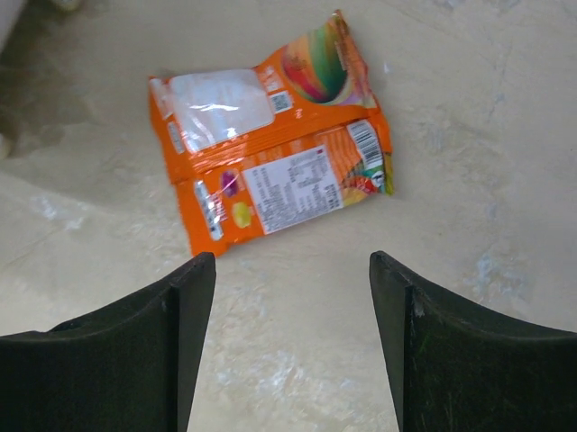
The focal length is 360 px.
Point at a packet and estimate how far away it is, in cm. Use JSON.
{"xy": [275, 144], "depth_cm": 23.4}
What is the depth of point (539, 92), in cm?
27.1
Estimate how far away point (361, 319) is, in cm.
27.7
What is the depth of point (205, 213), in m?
0.252
